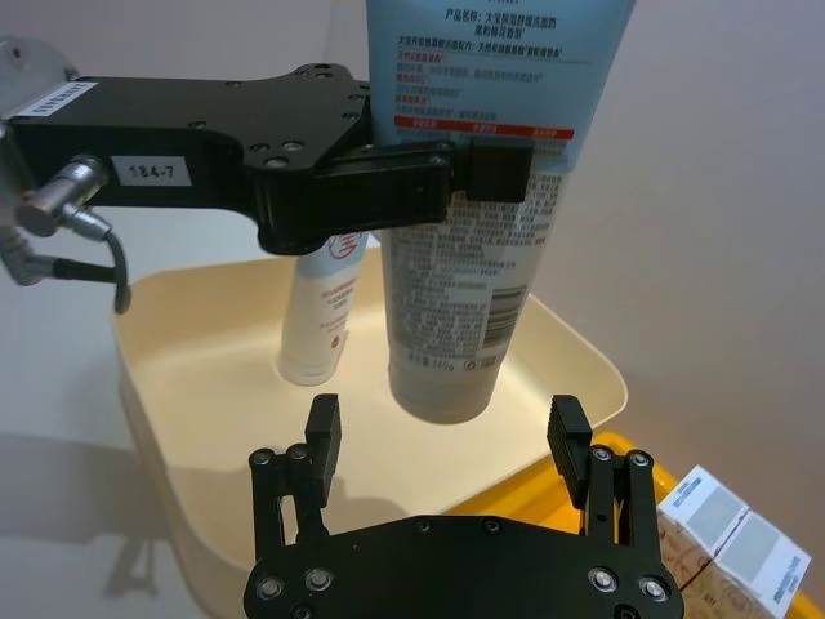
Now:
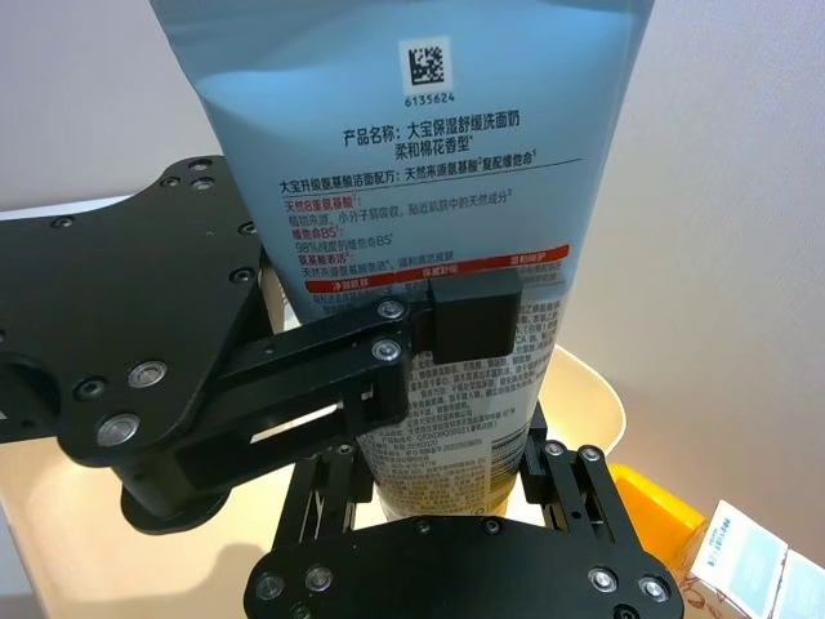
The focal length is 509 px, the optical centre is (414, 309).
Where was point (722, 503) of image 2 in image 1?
[697, 468]
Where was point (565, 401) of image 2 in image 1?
[577, 383]
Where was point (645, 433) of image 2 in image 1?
[645, 419]
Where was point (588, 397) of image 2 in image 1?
[598, 380]
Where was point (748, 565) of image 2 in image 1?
[709, 512]
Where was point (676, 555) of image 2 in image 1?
hidden
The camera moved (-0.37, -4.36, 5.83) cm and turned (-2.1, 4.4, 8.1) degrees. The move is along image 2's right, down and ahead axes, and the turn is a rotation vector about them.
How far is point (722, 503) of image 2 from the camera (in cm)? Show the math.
In image 1: (697, 468)
Lens distortion: small
Without the rotation = (697, 468) rotated by (2.1, -4.4, -8.1) degrees = (663, 405)
Disparity in y = 405 - 503 = -98 px
Pixels from centre = 405 - 309 = 96 px
Depth = (focal length * move down - pixels from centre * move ahead) / disparity = (509 * (-4.36) - 96 * 5.83) / (-98) = (-2219.24 - 559.68) / (-98) = -2778.92 / (-98) = 28.4 cm
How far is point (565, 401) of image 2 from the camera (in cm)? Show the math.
In image 1: (577, 383)
Lens distortion: small
Without the rotation = (577, 383) rotated by (2.1, -4.4, -8.1) degrees = (542, 342)
Disparity in y = 342 - 401 = -59 px
Pixels from centre = 342 - 309 = 33 px
Depth = (focal length * move down - pixels from centre * move ahead) / disparity = (509 * (-4.36) - 33 * 5.83) / (-59) = (-2219.24 - 192.39) / (-59) = -2411.63 / (-59) = 40.9 cm
